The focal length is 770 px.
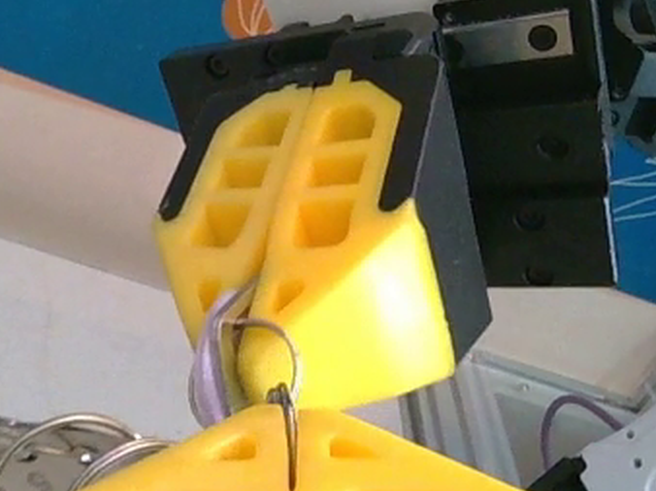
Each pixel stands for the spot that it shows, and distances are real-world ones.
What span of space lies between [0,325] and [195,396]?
1.761ft

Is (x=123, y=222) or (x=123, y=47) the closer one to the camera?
(x=123, y=47)

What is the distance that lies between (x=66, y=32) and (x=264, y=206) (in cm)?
57.4

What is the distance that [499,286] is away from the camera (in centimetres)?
18.5

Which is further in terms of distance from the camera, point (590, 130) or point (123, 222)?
point (123, 222)

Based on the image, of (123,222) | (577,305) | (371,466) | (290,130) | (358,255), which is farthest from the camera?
(577,305)

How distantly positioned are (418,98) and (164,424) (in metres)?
0.50

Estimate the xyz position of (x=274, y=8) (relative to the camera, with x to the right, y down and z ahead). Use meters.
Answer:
(-0.013, -0.059, 0.184)

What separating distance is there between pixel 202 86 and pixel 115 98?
1.720 ft

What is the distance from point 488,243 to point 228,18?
0.51 meters

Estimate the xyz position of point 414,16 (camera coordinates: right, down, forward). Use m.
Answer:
(0.019, -0.050, 0.163)

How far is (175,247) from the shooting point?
0.449 ft

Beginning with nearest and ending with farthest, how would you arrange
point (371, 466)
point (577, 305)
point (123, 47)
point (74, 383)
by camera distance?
point (371, 466) → point (74, 383) → point (123, 47) → point (577, 305)

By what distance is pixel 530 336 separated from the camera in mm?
844

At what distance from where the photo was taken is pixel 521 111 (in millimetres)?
166

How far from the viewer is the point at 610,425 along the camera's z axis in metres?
0.83

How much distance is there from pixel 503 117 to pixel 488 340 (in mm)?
702

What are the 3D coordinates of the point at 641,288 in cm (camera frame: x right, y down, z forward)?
(32.2, 4.2, 81.1)

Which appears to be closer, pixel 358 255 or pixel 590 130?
pixel 358 255

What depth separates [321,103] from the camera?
0.15 m

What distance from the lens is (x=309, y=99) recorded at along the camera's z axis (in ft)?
0.49

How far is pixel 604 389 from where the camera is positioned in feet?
2.90

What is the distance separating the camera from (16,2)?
2.034 feet
